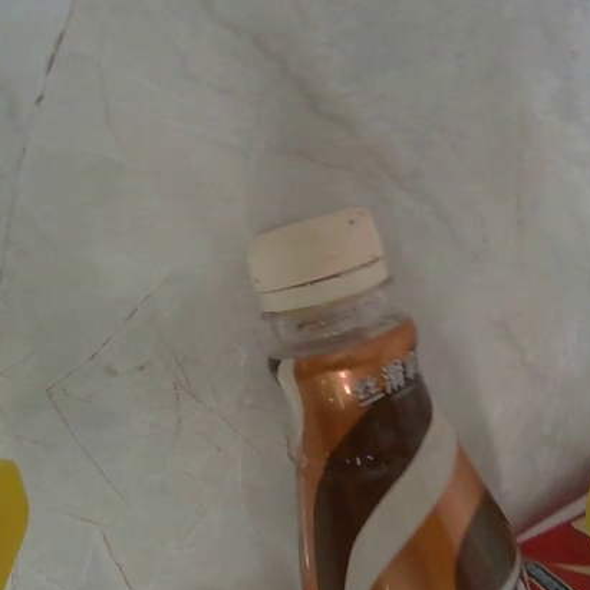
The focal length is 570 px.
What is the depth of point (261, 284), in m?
0.130
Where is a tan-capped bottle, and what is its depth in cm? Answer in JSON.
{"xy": [406, 539], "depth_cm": 12.0}
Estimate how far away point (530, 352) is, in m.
0.192
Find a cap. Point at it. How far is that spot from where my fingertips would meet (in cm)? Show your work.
Where the fingertips would meet: at (306, 489), depth ≈ 9.3 cm
Cap: at (320, 260), depth ≈ 12.3 cm
Forward = object depth − fingertip depth = 12.3 − 9.3 = 3.0 cm
Right of the fingertips ≈ 0.3 cm
Down from the fingertips ≈ -3.9 cm
Straight-line distance = √(forward² + right² + down²) = √(3.0² + 0.3² + (-3.9)²) = 4.9 cm
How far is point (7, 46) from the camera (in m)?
0.120
